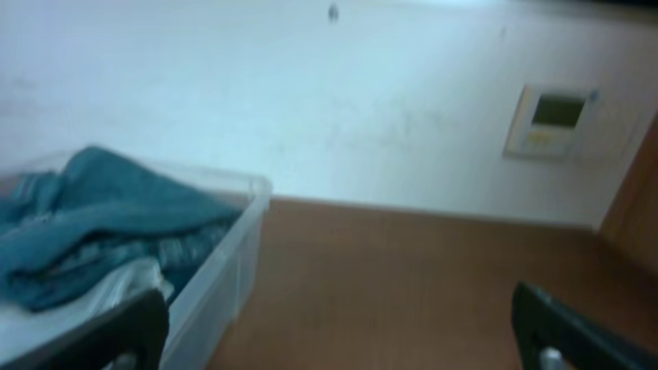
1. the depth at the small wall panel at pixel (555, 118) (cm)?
58.5 cm
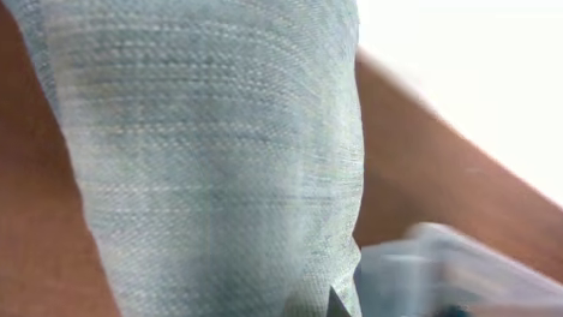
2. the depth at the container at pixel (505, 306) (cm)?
44.3 cm
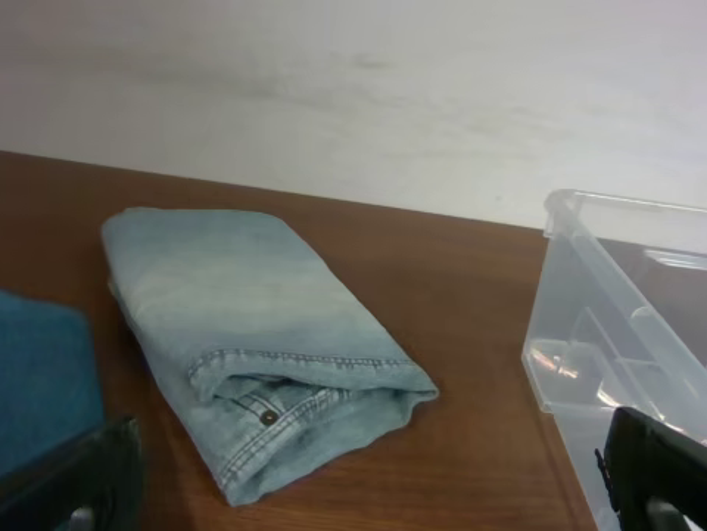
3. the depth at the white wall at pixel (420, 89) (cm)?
55.3 cm
